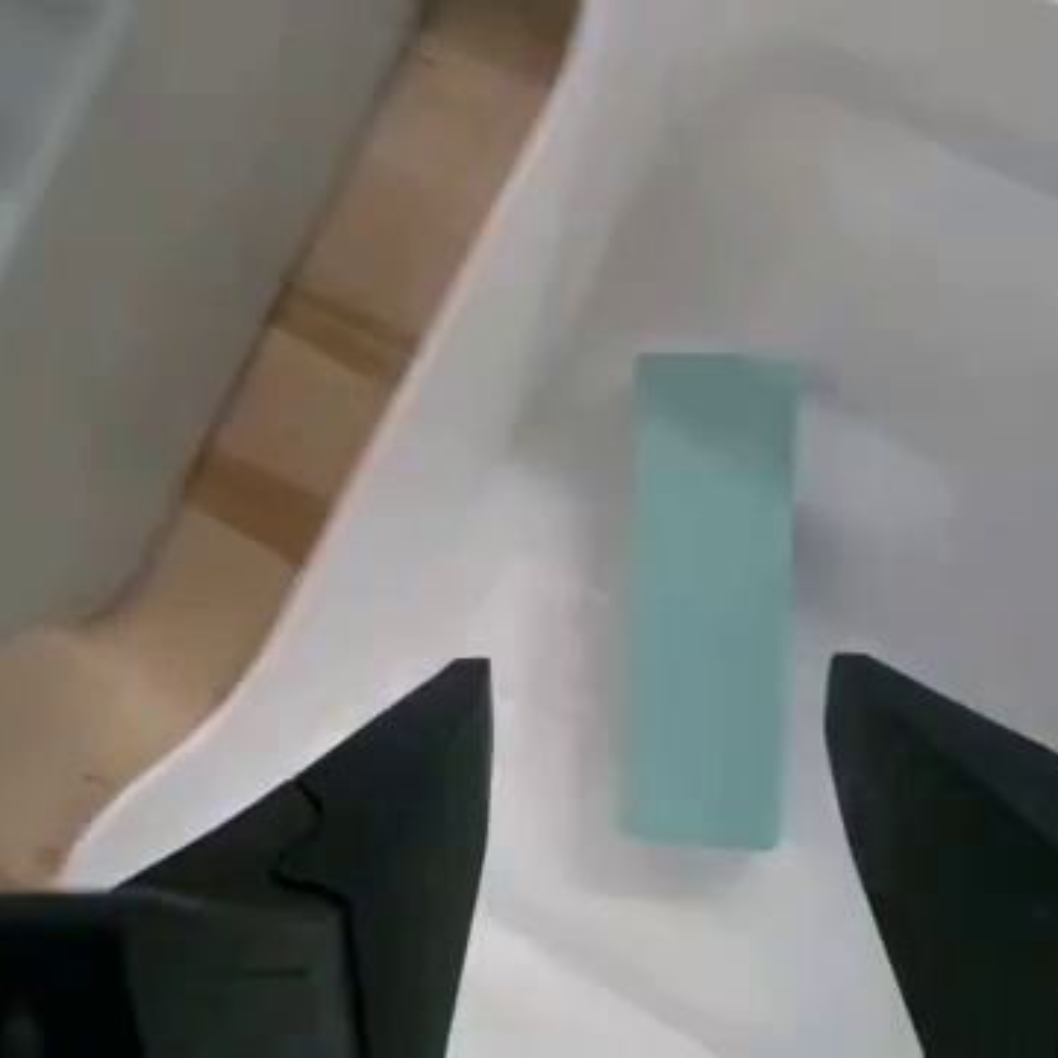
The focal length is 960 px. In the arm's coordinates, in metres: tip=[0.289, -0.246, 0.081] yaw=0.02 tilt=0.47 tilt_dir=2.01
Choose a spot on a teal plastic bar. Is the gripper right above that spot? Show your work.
Teal plastic bar: pixel (715, 598)
Where the gripper would land: (713, 655)
Offset right in the picture: about 0.000 m
Offset up in the picture: about 0.011 m
Picture right, in the arm's axes = (cos(yaw), sin(yaw)) = (cos(0.02), sin(0.02)) = (1.000, 0.020)
Picture up, in the arm's axes = (-sin(yaw), cos(yaw)) = (-0.020, 1.000)
Move = offset right * picture right + offset up * picture up = 0.000 * (1.000, 0.020) + 0.011 * (-0.020, 1.000) = (0.000, 0.011) m
New position = tip + move = (0.289, -0.246) + (0.000, 0.011) = (0.289, -0.235) m
Distance to move = sqrt(0.000^2 + 0.011^2) = 0.011 m
Lined up (within 0.02 m)? 0.011 < 0.02, so yes
